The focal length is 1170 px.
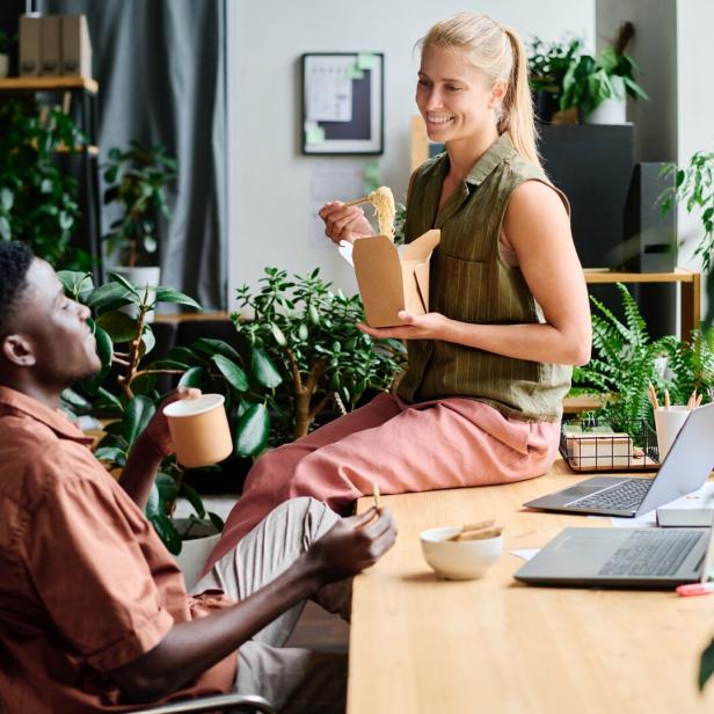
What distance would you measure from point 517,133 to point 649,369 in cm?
88

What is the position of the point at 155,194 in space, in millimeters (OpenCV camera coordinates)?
(-1111, -900, 6488)

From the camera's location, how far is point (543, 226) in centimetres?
216

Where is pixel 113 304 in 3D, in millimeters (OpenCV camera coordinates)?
(-576, -125, 2773)

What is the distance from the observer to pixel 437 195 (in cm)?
246

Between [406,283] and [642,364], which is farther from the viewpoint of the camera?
[642,364]

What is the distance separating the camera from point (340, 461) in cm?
212

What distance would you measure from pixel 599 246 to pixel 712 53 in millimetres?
698

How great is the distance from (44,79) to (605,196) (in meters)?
3.17

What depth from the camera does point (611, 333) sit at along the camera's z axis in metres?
3.37

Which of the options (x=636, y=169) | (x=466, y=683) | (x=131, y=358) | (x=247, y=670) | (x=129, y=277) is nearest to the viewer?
(x=466, y=683)

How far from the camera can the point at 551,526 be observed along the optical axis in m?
1.84

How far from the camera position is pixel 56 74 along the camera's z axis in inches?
232

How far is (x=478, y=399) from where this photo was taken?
2266 mm

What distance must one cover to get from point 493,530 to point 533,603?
14 centimetres

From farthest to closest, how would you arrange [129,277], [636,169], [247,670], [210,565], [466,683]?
[129,277] → [636,169] → [210,565] → [247,670] → [466,683]

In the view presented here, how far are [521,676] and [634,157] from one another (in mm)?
3402

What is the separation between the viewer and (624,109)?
4.00m

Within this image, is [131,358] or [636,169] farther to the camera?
[636,169]

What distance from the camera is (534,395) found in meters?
2.27

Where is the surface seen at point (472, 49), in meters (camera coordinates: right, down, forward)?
(0.22, -0.59, 2.24)

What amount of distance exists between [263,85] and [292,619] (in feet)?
17.5

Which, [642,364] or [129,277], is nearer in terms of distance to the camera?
[642,364]
